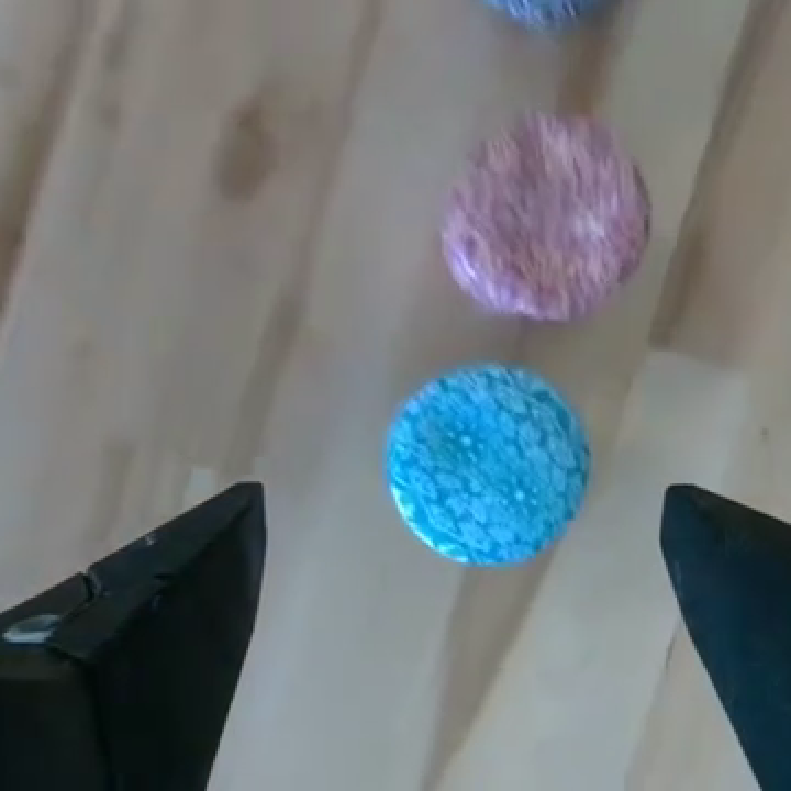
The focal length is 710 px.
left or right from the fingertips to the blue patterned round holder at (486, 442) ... right
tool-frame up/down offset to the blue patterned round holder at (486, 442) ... down: 3 centimetres
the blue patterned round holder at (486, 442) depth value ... 21 centimetres
